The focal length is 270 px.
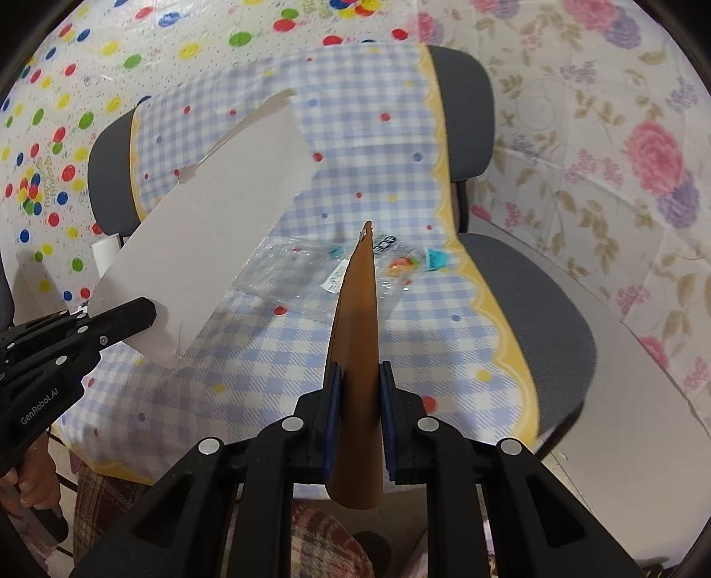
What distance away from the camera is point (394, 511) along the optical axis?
482mm

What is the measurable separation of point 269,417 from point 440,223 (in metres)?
0.382

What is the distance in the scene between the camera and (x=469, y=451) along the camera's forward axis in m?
0.068

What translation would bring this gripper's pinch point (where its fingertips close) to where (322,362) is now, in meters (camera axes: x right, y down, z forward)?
(-0.033, 0.015, 0.107)

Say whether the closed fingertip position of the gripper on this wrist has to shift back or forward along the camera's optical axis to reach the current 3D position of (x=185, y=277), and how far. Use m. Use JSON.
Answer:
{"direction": "forward", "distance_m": 0.023}

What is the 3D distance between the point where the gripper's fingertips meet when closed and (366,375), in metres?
0.020

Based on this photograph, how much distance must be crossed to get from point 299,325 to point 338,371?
170mm

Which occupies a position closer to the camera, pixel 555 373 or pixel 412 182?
pixel 555 373

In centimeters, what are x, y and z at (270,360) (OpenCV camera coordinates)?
(-7.9, 5.2, 23.6)

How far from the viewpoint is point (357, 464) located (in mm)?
96

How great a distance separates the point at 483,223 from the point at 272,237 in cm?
49.0

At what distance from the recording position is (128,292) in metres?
0.120

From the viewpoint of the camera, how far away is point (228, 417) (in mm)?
195

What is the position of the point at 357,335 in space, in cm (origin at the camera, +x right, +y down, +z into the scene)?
(0.0, 1.4, 12.4)

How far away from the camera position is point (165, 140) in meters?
0.330

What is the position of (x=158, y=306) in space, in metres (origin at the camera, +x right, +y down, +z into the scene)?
(-0.127, 0.002, 0.140)

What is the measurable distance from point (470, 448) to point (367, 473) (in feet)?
0.151

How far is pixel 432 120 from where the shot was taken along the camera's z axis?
0.361 m

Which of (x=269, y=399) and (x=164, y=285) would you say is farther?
(x=269, y=399)

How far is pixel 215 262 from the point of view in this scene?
0.552 ft

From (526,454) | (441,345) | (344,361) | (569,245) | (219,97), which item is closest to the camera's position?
(526,454)

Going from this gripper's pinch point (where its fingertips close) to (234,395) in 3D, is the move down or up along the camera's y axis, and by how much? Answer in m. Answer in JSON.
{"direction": "down", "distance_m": 0.042}

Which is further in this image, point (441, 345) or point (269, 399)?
point (441, 345)

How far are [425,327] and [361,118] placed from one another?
1.108 feet

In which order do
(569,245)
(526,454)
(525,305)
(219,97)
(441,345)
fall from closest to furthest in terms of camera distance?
(526,454)
(441,345)
(525,305)
(219,97)
(569,245)

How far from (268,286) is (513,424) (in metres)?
0.303

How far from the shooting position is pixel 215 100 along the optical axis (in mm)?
309
